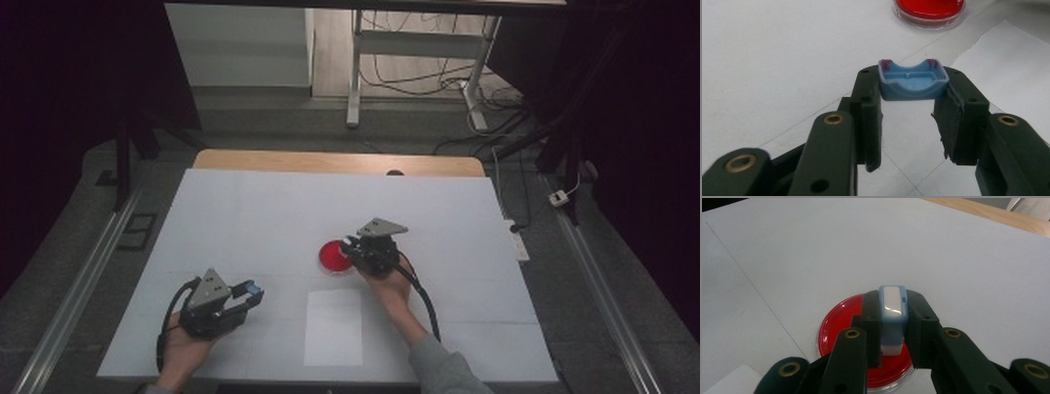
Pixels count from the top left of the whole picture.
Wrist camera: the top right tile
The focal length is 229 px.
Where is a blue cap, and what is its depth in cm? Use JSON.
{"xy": [912, 79], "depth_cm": 11.1}
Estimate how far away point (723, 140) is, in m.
0.163
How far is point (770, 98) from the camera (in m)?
0.185
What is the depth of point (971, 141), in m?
0.089
